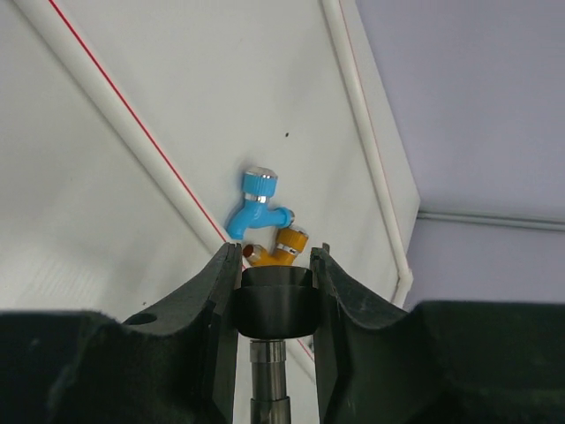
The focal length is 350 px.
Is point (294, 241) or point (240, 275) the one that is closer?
point (240, 275)

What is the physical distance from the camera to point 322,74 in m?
0.532

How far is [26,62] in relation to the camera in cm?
22.9

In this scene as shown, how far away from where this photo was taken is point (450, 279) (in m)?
0.936

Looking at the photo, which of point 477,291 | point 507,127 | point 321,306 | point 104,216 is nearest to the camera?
point 321,306

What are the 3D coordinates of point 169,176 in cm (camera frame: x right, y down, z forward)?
(-10.0, -3.3, 30.4)

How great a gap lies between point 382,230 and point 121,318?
0.621 metres

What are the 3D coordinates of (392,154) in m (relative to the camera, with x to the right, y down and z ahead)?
(0.254, -0.139, 0.805)

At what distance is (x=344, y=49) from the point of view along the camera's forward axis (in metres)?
0.551

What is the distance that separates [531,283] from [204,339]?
1005 millimetres

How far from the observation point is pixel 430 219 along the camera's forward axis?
3.463 feet

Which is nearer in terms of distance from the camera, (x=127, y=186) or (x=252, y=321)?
(x=252, y=321)

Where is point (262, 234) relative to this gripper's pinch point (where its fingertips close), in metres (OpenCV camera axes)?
(-0.023, 0.008, 0.295)

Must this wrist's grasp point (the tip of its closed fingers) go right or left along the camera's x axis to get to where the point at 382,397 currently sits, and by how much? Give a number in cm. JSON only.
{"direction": "right", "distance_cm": 1.8}

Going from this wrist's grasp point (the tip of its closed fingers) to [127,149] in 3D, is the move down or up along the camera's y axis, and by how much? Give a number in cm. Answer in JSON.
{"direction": "up", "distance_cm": 7.2}

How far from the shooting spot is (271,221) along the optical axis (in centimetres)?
42.7

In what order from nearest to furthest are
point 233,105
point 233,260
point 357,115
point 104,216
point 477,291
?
1. point 233,260
2. point 104,216
3. point 233,105
4. point 357,115
5. point 477,291

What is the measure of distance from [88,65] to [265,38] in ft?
0.781

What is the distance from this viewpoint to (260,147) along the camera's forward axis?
0.431 m

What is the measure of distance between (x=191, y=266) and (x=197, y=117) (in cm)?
15.1

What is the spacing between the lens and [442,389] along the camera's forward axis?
0.034 meters

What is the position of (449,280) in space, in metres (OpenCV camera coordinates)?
(0.452, 0.180, 0.936)

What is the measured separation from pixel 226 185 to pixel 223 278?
0.289 m

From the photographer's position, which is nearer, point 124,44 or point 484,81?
point 124,44

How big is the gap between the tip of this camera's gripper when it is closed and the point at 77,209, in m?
0.192

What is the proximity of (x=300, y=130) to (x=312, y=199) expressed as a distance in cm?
10.7

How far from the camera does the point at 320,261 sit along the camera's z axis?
125 millimetres
